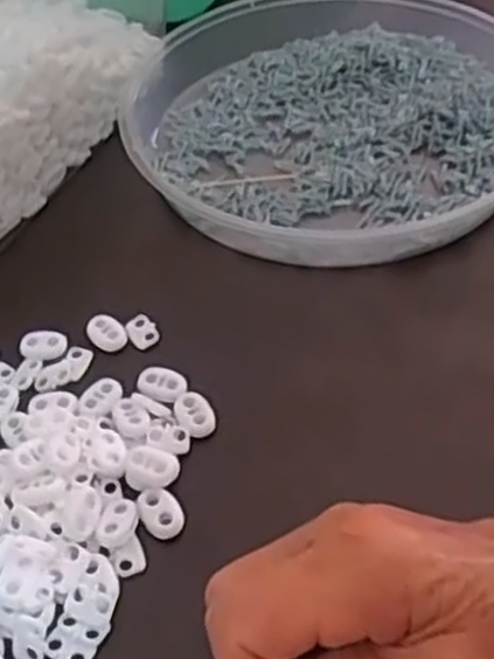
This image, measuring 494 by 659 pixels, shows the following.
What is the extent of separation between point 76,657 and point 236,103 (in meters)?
0.343

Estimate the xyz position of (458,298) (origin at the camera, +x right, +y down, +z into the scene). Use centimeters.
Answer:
(10.0, -1.6, 42.6)

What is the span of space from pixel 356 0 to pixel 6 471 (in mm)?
382

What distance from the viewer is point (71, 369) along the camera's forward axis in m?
0.403

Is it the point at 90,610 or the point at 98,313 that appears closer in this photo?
the point at 90,610

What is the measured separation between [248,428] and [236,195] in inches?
5.88

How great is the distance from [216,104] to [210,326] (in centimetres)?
18.7

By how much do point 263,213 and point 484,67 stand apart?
0.170 m

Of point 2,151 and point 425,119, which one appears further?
point 425,119

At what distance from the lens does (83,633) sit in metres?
0.320

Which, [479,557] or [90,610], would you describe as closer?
[479,557]

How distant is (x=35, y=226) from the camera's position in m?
0.475

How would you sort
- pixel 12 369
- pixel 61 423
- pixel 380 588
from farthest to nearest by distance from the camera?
pixel 12 369
pixel 61 423
pixel 380 588

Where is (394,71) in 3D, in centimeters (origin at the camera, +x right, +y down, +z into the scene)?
(8.9, -15.9, 53.3)

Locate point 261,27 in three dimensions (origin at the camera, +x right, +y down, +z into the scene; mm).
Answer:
(9, -201, 566)

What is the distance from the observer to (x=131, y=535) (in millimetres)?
345

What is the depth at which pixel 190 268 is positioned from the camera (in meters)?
0.443

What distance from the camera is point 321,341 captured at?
0.411 meters

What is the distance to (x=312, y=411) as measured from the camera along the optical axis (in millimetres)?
387

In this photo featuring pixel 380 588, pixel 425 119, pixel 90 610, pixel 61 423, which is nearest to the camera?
pixel 380 588

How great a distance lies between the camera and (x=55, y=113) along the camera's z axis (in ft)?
1.503

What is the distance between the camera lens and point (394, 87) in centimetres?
52.5

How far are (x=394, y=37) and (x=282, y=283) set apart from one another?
213 millimetres
